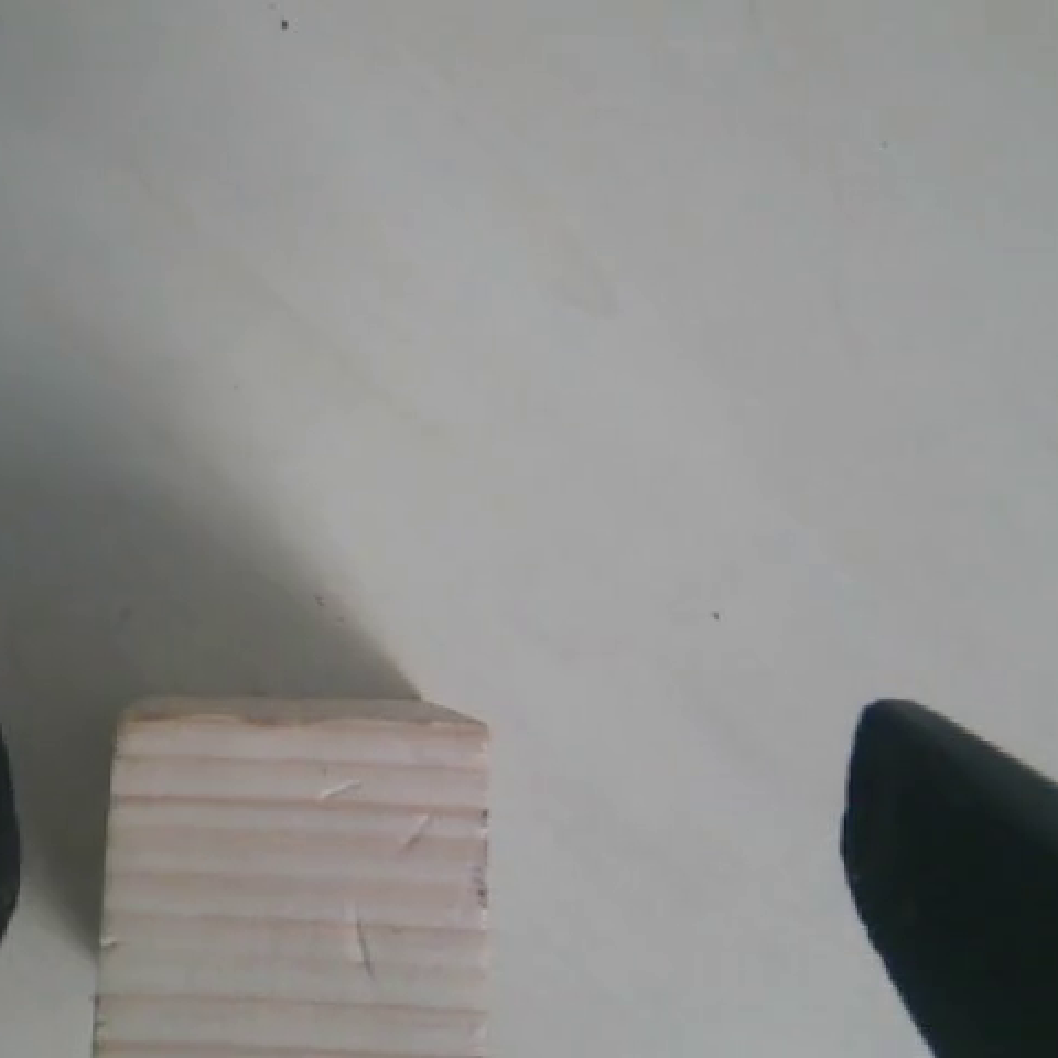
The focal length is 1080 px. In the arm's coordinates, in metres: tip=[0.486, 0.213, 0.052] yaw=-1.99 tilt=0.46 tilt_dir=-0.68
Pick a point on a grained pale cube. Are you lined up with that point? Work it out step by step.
Grained pale cube: pixel (296, 898)
Spot straight below the gripper: (399, 752)
Gap right in the picture ≈ -0.013 m
Gap up in the picture ≈ -0.019 m
Picture right, in the arm's axes = (cos(yaw), sin(yaw)) = (cos(-1.99), sin(-1.99)) = (-0.407, -0.913)
Picture up, in the arm's axes = (-sin(yaw), cos(yaw)) = (0.913, -0.407)
Move = gap right × picture right + gap up × picture up = -0.013 × (-0.407, -0.913) + (-0.019) × (0.913, -0.407) = (-0.012, 0.020) m
New position = tip + move = (0.486, 0.213) + (-0.012, 0.020) = (0.474, 0.233) m
Distance to move = √((-0.012)² + 0.020²) = 0.023 m
Lined up (within 0.02 m)? 0.023 ≥ 0.02, so no
